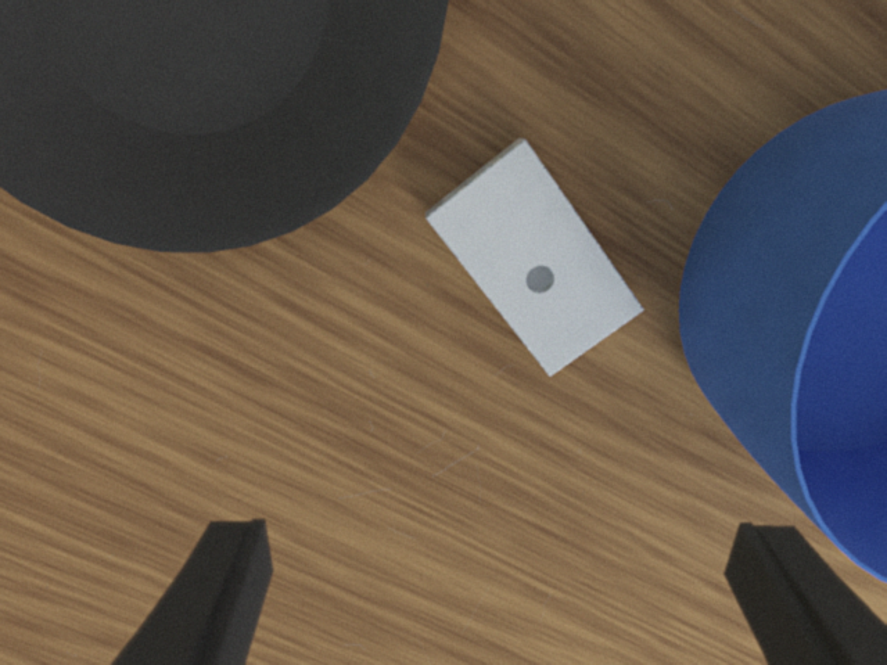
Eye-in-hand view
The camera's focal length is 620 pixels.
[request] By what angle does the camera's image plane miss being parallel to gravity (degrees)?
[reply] 71
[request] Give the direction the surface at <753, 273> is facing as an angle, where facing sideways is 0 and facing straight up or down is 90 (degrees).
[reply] 2
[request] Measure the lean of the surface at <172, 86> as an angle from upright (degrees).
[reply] 90
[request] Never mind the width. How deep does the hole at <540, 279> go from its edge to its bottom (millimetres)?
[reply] 5
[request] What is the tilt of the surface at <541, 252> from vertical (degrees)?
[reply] 90
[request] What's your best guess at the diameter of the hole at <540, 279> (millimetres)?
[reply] 11
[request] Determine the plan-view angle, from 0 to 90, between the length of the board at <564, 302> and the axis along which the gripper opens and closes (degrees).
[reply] 52
